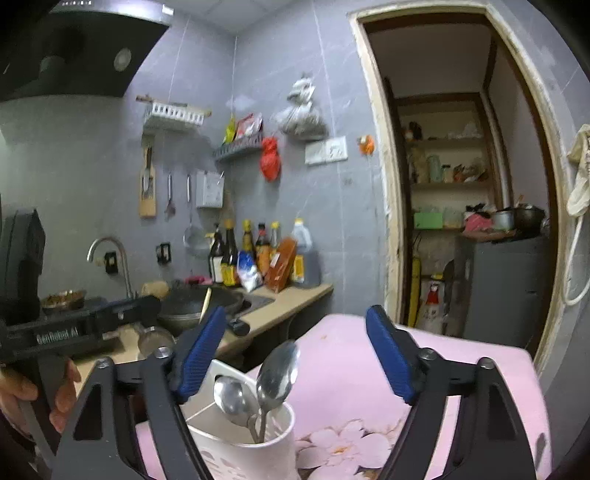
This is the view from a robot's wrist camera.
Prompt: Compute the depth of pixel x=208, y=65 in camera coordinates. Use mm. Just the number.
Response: 898

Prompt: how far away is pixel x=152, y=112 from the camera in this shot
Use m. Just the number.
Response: 0.622

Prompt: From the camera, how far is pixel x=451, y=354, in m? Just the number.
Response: 0.297

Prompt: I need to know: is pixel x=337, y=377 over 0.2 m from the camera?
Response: Yes.

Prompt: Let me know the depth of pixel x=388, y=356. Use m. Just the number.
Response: 0.086

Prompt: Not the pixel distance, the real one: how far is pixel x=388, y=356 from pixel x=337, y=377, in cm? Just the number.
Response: 27.3

